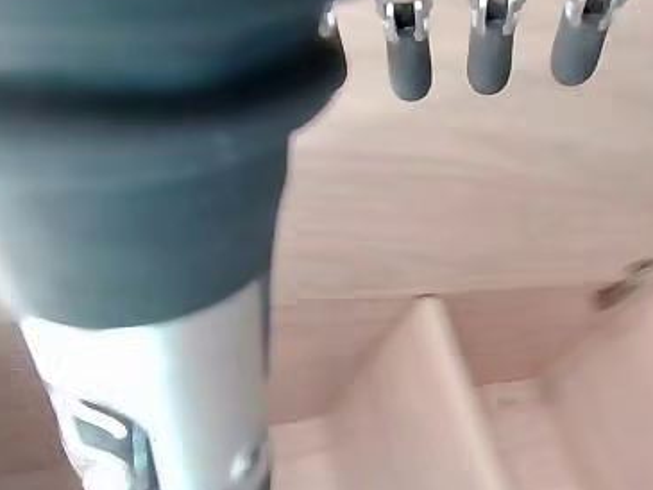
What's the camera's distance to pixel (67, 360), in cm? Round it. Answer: 10cm
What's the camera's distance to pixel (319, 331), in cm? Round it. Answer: 50cm
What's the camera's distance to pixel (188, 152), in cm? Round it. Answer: 7cm
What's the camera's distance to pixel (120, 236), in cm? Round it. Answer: 8cm
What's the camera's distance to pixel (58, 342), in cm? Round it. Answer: 10cm
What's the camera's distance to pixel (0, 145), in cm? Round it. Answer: 7cm
